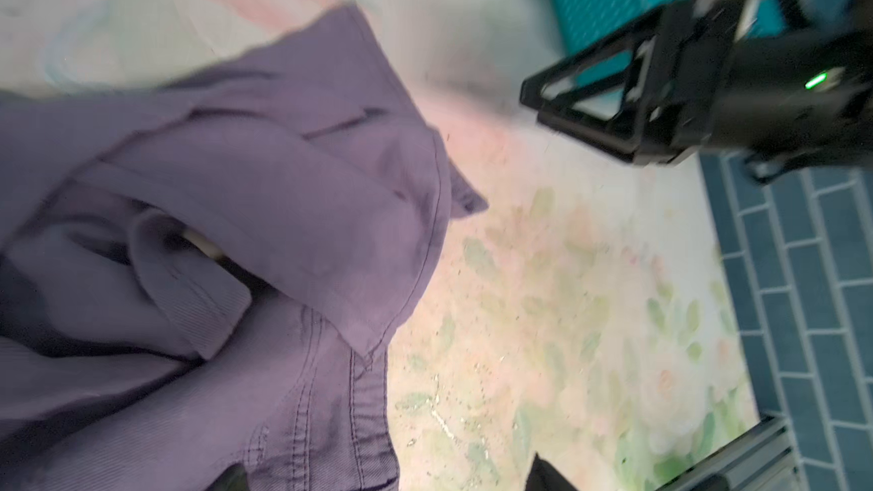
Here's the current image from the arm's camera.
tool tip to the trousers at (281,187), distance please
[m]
0.196 m

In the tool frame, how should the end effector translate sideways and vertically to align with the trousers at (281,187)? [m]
left by 0.079 m, up by 0.025 m

